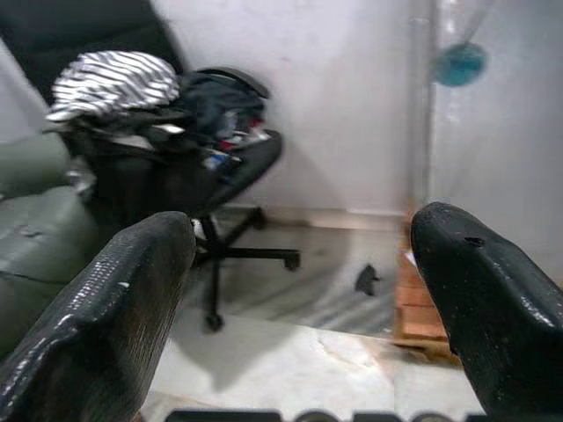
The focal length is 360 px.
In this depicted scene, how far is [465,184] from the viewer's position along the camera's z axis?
2.278ft

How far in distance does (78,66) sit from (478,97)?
0.93 metres

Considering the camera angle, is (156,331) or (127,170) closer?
(156,331)

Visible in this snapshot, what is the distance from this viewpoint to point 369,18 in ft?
3.27

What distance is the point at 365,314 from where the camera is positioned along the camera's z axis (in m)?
1.07

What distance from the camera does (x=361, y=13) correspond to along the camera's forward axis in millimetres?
998

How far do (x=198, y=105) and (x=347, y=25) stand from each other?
484mm

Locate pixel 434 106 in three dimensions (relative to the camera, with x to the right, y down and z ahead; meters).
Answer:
(0.272, -0.186, 0.645)

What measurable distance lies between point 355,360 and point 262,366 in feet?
0.83

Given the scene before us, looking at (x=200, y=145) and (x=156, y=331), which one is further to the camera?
(x=200, y=145)

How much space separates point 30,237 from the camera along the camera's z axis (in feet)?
3.12

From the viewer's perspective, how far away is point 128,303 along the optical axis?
2.51 inches

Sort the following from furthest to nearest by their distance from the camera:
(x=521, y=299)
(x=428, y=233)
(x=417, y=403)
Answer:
(x=417, y=403), (x=428, y=233), (x=521, y=299)

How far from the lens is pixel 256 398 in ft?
2.99

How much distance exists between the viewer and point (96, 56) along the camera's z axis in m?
0.93

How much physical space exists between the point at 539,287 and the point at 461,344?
22 millimetres

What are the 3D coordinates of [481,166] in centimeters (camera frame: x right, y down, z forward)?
(37.0, -8.1, 66.6)

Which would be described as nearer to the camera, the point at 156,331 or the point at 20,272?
the point at 156,331

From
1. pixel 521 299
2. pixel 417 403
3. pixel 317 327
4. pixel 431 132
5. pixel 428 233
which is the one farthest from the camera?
pixel 317 327

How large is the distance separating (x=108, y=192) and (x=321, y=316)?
2.263 feet

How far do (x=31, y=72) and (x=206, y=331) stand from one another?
88.1 centimetres

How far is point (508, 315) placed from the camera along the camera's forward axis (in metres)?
0.06

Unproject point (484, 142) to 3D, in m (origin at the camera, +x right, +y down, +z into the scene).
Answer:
(0.359, -0.120, 0.638)
